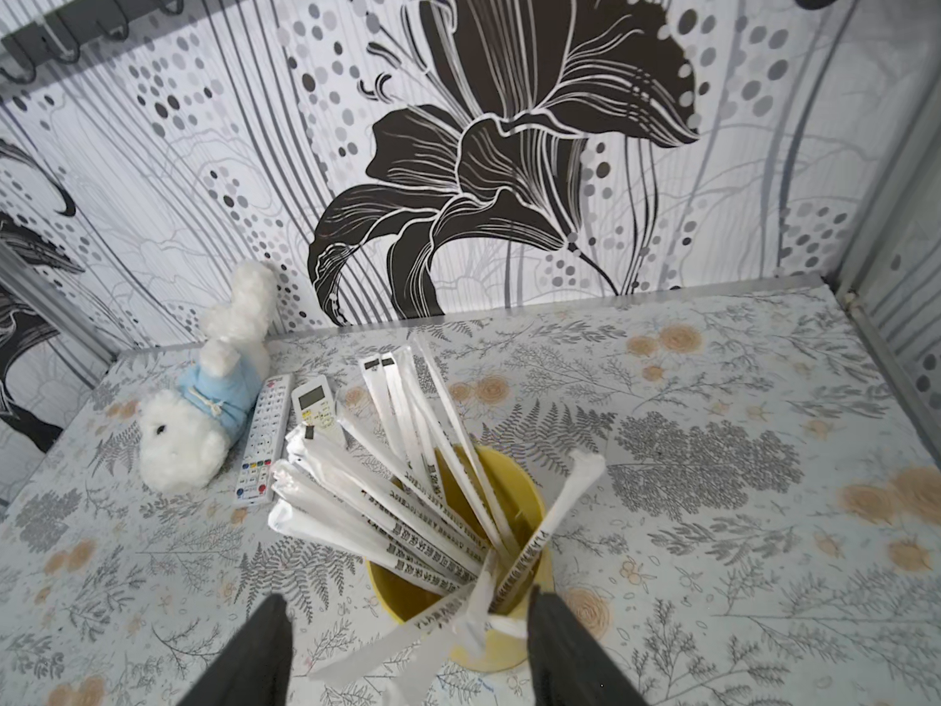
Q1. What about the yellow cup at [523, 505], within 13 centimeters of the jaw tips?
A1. Nope.

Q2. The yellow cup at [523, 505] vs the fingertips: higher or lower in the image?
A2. Higher.

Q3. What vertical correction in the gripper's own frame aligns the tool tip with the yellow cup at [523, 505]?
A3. 11.5 centimeters down.

